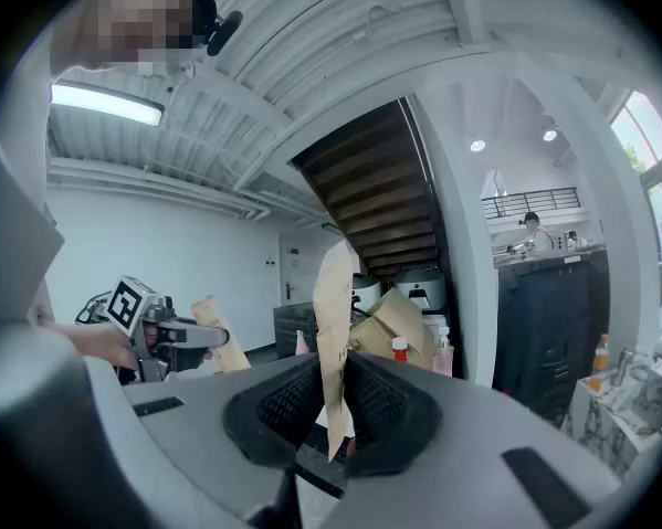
From the camera, the spot at pixel x=300, y=230 is more distant than the spot at pixel x=269, y=311 by 0.84 m.
From the look of it, the spot at pixel x=392, y=127 is 1.27 m from the camera.
From where the picture was taken, the spot at pixel x=346, y=298 is about 0.09 m away.
The distance from the camera to the spot at pixel x=371, y=258 is 2.97 m.
Measured point to point, the spot at pixel x=406, y=127 and the spot at pixel x=300, y=230 are 2.79 m apart.
